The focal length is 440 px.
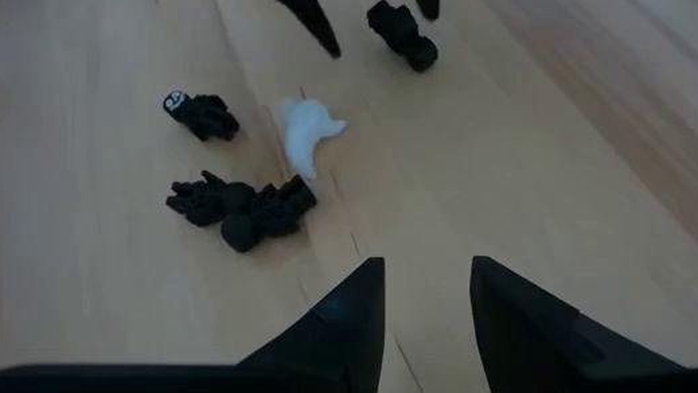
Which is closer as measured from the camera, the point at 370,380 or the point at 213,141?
the point at 370,380

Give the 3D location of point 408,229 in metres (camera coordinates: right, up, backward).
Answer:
(0.021, -0.012, -0.155)

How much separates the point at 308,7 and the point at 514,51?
94 millimetres

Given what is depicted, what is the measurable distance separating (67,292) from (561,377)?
184 millimetres

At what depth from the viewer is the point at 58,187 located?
0.214m

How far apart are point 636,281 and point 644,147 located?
53 millimetres

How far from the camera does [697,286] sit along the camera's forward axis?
0.120 metres

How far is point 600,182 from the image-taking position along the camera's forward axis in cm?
14.6

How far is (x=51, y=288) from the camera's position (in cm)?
18.2

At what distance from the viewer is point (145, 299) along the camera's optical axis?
6.61 inches

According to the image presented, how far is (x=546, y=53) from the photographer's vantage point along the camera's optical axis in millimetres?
185

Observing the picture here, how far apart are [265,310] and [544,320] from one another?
0.346ft

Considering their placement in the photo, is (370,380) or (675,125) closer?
(370,380)

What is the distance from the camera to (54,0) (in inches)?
11.22

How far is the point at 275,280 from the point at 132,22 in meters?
0.188

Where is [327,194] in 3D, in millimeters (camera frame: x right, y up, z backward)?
(-8, 1, -173)

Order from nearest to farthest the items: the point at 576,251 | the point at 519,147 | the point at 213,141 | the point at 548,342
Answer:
1. the point at 548,342
2. the point at 576,251
3. the point at 519,147
4. the point at 213,141

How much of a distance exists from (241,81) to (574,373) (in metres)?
0.201

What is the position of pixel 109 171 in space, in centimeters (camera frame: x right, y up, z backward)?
(-11.0, 1.1, -21.2)

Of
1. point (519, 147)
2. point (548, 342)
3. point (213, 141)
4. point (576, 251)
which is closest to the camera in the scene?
point (548, 342)

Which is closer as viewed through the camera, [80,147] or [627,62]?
[627,62]

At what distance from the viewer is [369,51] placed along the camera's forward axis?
208 millimetres

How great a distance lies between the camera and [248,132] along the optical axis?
0.665ft
